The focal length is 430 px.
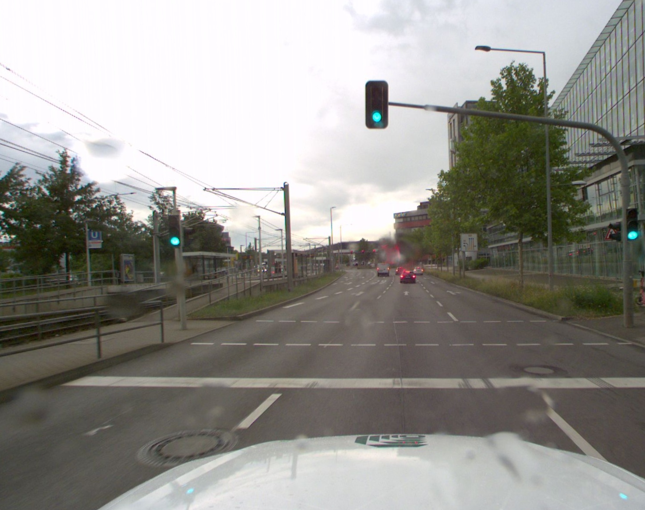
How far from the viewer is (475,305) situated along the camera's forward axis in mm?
18210

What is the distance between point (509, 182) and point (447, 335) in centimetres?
1236

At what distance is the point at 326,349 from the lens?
28.2ft

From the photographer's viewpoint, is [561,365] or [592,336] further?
[592,336]

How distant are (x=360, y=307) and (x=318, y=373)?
460 inches

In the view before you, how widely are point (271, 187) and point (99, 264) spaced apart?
148 feet

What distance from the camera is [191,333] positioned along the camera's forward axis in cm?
1120

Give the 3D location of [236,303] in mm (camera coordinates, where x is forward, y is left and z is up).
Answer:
(17821, 3319, -1923)

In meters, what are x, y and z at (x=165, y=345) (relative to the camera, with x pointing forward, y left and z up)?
(9.41, 3.17, -1.86)

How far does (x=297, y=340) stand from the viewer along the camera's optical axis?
9.98 m

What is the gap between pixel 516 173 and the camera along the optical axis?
1952 centimetres

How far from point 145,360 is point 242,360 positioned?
183 cm

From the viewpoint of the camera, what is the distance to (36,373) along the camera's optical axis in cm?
707

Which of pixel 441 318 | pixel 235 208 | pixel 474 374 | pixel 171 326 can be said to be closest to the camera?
pixel 474 374

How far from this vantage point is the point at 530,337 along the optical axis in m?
9.26

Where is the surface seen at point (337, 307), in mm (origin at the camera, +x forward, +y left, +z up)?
(18128, -735, -2212)

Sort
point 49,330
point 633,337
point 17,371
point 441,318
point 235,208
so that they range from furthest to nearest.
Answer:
point 235,208, point 49,330, point 441,318, point 633,337, point 17,371

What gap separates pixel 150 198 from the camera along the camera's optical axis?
70.4 m

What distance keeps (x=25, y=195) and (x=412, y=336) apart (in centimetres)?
4193

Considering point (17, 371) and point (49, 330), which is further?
point (49, 330)

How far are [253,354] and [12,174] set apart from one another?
3493 centimetres

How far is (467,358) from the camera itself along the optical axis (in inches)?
284

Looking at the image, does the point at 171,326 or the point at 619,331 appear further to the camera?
the point at 171,326
